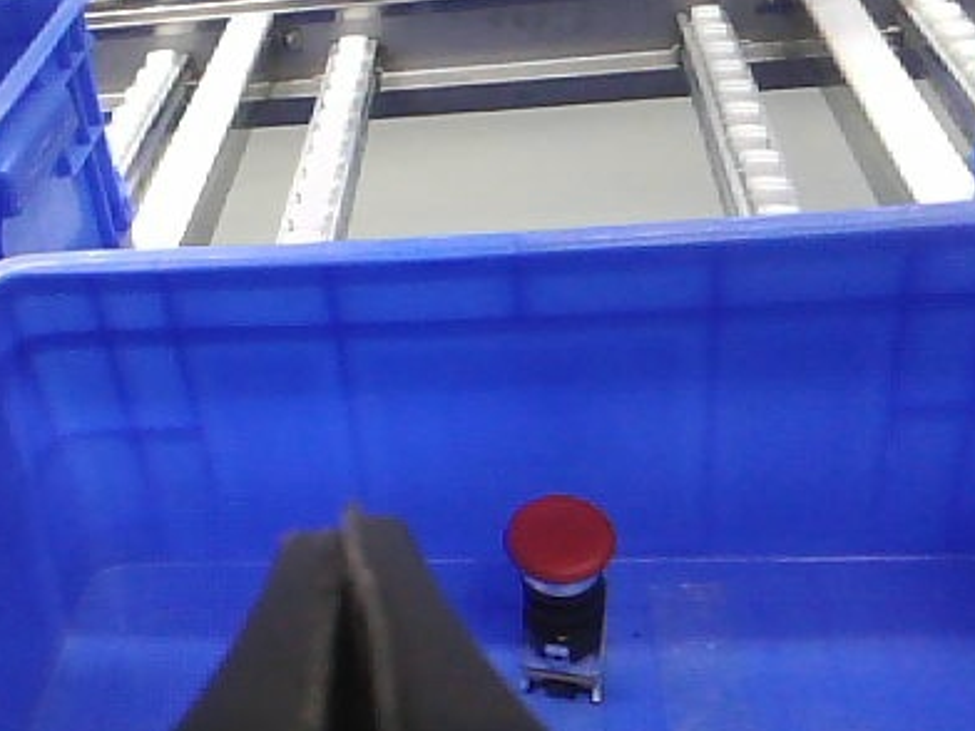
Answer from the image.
[request] If this photo were placed immediately to the left of another photo, would the blue crate seen at (844, 423) be closer to the join than to this photo's outer edge? Return JSON.
[reply] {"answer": "yes"}
[request] If the red button seen at (558, 535) is the target, is a rightward correction in the camera view the wrong move? Return JSON.
[reply] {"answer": "no"}
